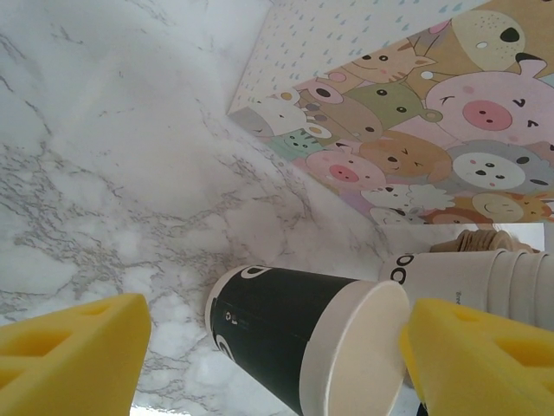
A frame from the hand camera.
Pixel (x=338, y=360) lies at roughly 146 mm from the camera.
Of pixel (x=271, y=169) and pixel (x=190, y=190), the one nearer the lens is pixel (x=190, y=190).
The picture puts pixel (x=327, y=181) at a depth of 304 mm.
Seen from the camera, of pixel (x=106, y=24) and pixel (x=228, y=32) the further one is pixel (x=228, y=32).
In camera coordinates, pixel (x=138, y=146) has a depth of 212 mm.
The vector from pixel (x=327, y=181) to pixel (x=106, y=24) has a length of 201 mm.
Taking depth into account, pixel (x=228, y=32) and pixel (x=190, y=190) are 126 mm apart.
